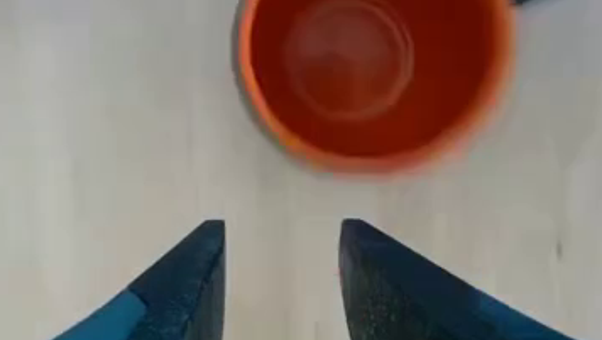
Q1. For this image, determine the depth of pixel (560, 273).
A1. 11.9 inches

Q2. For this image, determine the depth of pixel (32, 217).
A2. 11.6 inches

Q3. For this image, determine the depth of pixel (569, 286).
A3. 11.9 inches

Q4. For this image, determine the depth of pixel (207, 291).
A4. 3.0 inches

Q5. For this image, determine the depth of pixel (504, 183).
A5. 11.6 inches

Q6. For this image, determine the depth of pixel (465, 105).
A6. 7.5 inches

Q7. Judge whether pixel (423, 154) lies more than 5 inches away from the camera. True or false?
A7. true

